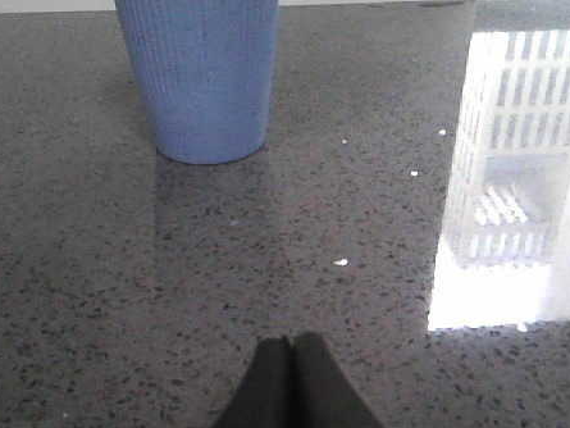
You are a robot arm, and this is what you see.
From where the picture was taken, pixel <315, 200> is about 27.1 centimetres away.
The distance between the lens and pixel <523, 391> is 17.9 centimetres.
Pixel <429, 388> lies at roughly 18.1 centimetres from the camera.
